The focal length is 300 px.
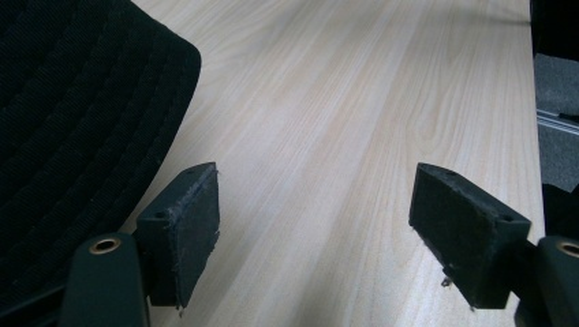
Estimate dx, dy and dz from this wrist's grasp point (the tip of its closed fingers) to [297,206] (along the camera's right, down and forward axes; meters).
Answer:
(-0.005, 0.017, 0.057)

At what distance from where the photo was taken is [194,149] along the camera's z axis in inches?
7.75

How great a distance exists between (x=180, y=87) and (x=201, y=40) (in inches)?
7.65

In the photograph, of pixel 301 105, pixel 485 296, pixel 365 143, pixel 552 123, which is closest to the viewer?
pixel 485 296

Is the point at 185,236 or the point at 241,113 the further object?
the point at 241,113

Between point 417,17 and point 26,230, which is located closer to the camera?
point 26,230

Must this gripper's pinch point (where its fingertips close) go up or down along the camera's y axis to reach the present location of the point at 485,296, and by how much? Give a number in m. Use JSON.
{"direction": "down", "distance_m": 0.025}

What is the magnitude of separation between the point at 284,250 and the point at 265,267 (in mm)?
13

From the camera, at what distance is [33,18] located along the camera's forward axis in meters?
0.076

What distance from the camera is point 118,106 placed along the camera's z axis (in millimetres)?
96

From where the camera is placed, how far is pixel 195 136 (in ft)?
0.667

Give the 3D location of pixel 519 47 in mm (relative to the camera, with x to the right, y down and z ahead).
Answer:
(218, -111, 279)

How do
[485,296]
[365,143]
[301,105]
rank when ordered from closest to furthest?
[485,296]
[365,143]
[301,105]

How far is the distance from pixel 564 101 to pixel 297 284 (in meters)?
1.697

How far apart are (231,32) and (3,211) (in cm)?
25.7

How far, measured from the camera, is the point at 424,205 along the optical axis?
92 mm

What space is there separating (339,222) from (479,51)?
23.1cm

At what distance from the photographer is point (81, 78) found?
3.42 inches

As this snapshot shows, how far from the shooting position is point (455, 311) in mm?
137

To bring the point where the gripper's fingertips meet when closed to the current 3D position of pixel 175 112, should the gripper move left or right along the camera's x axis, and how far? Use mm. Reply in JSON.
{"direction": "left", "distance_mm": 52}

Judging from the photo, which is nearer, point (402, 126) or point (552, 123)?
point (402, 126)

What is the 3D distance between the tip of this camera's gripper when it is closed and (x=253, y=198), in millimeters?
69

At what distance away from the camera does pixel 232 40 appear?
280mm

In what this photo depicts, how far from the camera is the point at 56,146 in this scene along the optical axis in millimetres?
83

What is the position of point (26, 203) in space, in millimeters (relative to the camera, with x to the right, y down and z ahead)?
(-71, 11, 79)

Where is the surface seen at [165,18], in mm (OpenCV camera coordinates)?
(-128, -151, 305)

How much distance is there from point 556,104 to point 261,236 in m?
1.651
